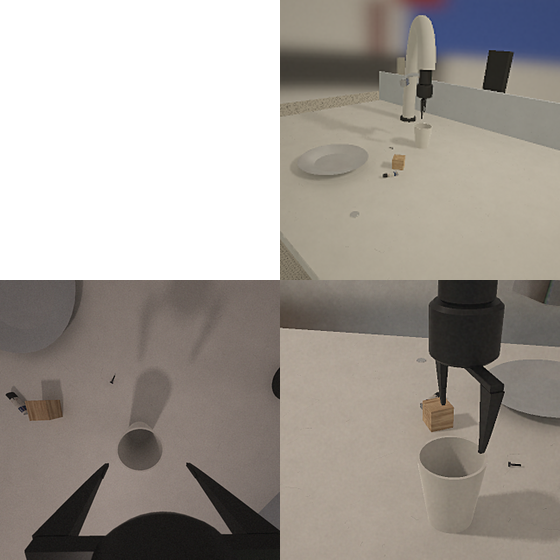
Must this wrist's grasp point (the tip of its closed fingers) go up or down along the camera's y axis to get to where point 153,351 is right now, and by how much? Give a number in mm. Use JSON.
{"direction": "up", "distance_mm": 196}

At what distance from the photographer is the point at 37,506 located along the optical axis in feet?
0.963

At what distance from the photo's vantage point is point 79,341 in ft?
0.710

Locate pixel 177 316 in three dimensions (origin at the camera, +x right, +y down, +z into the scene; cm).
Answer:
(7.5, -20.6, 21.2)

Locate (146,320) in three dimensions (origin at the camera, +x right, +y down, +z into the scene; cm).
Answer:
(1.2, -19.8, 21.2)

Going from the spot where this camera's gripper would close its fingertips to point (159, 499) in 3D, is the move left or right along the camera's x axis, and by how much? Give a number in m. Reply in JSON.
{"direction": "right", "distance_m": 0.046}

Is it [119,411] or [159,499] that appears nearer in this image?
[119,411]

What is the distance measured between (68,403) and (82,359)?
10.0 centimetres

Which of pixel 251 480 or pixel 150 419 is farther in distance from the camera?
pixel 251 480

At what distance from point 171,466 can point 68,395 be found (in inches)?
11.88

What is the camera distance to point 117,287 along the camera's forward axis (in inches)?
7.88

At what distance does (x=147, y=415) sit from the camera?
0.821ft

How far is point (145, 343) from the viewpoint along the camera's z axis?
0.220 metres

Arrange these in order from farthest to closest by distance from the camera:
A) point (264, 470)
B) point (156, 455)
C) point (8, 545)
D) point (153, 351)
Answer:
point (8, 545)
point (264, 470)
point (153, 351)
point (156, 455)

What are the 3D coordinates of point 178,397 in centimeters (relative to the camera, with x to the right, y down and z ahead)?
(8.8, -5.1, 24.4)

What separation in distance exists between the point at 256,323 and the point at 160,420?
10.85 inches

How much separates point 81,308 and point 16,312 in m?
0.121

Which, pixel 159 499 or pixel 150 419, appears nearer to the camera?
pixel 150 419

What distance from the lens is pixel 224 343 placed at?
22.4 centimetres

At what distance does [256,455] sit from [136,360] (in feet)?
1.257

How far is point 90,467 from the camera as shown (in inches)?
10.77

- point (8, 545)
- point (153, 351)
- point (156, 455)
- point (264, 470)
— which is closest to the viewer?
point (156, 455)

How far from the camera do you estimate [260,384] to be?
24.2 centimetres

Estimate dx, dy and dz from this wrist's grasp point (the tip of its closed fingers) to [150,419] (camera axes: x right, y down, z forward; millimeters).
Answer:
(15, -53, 126)

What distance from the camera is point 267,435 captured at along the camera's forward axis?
0.877 feet

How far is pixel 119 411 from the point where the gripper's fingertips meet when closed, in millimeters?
151

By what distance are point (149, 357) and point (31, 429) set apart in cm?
31.6
